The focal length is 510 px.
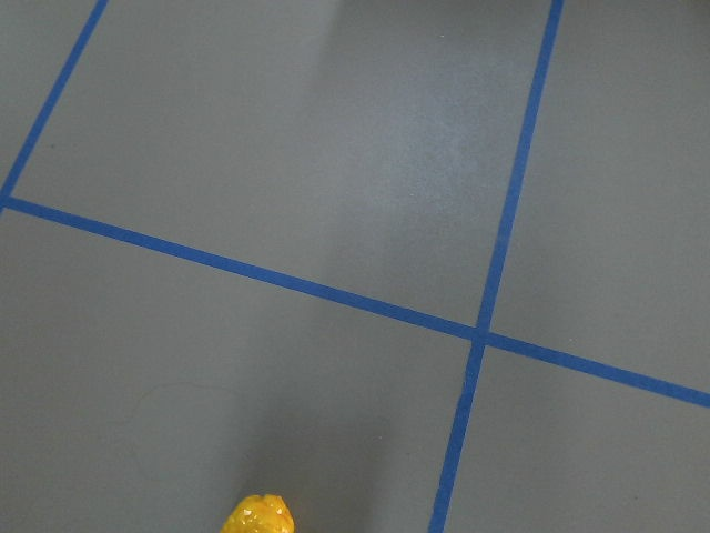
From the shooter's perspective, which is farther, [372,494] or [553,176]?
[553,176]

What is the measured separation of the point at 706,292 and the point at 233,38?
1.466 feet

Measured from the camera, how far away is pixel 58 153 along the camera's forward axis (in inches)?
17.33

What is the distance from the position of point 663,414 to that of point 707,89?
0.907 feet

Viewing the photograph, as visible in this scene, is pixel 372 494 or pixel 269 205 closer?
pixel 372 494

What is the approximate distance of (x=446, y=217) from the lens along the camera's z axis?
413 millimetres

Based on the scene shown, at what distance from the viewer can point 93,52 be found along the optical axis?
0.47m

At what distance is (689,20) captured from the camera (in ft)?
1.48

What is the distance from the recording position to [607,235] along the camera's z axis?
0.40m

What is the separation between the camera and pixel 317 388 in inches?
15.04

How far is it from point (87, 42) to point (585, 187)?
1.501 ft

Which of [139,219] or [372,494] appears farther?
[139,219]

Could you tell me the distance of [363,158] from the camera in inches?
16.87

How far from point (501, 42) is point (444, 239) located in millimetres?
191

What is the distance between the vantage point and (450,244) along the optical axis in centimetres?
40.7

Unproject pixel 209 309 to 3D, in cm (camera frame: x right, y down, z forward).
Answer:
(-11.4, 3.5, 40.0)

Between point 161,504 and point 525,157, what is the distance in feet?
1.27

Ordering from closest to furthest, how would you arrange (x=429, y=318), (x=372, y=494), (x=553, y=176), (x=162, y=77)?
(x=372, y=494)
(x=429, y=318)
(x=553, y=176)
(x=162, y=77)

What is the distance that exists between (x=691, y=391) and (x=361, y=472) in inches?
9.73

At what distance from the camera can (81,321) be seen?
15.81 inches

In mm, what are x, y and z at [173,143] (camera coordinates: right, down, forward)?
(-156, -104, 439)

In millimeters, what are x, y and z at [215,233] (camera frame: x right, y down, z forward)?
(-113, -25, 416)

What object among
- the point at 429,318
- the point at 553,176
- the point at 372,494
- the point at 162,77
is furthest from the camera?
the point at 162,77
